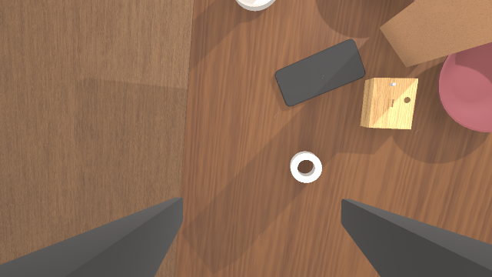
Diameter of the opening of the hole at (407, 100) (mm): 10
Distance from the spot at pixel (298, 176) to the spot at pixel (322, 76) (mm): 188
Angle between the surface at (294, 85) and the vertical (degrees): 90
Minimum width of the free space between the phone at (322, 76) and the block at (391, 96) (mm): 8
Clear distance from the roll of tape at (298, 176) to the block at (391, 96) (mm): 96
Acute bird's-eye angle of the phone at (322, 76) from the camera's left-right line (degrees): 22
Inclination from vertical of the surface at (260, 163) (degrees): 90
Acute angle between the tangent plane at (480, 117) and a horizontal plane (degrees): 43
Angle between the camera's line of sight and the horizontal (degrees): 79
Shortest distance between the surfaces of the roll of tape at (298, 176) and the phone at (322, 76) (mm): 89
